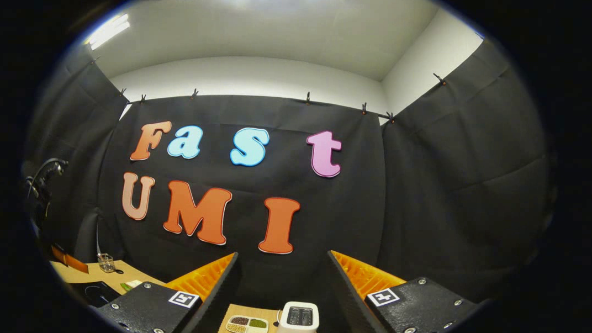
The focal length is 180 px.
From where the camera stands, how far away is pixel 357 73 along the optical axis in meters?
2.15

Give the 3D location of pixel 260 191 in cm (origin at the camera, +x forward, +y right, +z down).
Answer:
(80.6, -16.3, 13.1)

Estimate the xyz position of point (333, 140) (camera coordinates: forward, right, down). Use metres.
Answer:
(0.965, 0.213, -0.166)

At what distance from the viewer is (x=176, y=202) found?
71.6 centimetres

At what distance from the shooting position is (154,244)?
611mm

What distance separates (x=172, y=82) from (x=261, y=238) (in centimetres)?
238.9

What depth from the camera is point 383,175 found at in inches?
34.72

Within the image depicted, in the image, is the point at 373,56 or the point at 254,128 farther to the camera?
the point at 373,56

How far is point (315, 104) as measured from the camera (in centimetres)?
108.3

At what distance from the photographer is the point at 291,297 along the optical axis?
2.073 ft

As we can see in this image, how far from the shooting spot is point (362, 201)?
32.99 inches

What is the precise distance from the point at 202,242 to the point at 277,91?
1771 millimetres

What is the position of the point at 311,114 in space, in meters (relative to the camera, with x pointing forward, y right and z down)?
(1.038, 0.100, -0.365)

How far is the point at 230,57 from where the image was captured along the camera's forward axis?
1.90 meters

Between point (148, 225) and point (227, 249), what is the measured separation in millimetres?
478

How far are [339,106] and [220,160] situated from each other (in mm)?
836

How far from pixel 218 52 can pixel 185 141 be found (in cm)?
197.4

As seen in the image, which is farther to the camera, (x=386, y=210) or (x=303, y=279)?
(x=386, y=210)

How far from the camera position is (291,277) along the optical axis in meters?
0.67

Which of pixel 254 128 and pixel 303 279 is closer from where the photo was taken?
pixel 303 279

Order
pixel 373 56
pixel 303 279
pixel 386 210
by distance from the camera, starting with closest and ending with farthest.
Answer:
pixel 303 279 → pixel 386 210 → pixel 373 56

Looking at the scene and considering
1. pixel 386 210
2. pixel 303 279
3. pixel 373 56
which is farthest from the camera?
pixel 373 56

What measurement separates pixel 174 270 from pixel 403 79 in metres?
2.94
